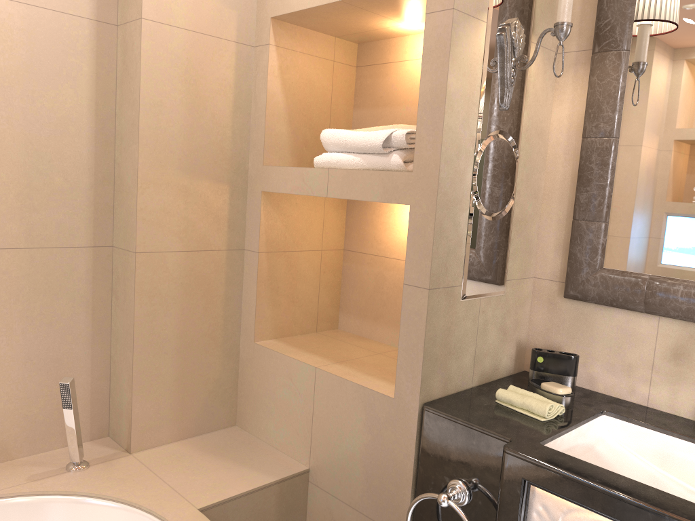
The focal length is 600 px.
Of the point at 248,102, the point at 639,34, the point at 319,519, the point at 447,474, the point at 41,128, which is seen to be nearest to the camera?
the point at 447,474

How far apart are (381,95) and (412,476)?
1208 millimetres

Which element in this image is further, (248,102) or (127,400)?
(248,102)

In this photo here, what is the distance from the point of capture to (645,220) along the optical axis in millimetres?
1525

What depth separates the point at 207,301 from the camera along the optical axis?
1.89 metres

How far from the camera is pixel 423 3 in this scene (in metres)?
1.58

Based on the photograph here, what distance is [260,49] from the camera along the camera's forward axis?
186cm

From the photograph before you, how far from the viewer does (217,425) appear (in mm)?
1984

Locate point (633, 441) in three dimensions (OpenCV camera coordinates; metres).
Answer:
(0.69, 0.44, 1.45)

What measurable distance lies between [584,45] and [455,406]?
3.38 ft

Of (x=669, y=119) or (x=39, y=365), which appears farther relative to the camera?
(x=39, y=365)

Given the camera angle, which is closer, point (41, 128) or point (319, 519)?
point (41, 128)

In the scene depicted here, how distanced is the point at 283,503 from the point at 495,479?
2.22 ft

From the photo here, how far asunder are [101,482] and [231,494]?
349 millimetres

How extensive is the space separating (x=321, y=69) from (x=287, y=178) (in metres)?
0.44

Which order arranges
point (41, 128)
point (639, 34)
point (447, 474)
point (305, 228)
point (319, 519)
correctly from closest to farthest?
point (447, 474), point (639, 34), point (41, 128), point (319, 519), point (305, 228)

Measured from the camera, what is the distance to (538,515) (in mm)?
1224

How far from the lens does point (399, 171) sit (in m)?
1.55

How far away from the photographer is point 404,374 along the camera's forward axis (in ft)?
4.89

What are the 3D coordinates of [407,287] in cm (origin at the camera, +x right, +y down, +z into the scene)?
(15, 7, 147)

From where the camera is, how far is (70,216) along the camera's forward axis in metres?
1.71

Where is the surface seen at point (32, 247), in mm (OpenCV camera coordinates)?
(-866, -34, 1653)

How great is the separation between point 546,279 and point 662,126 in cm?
51
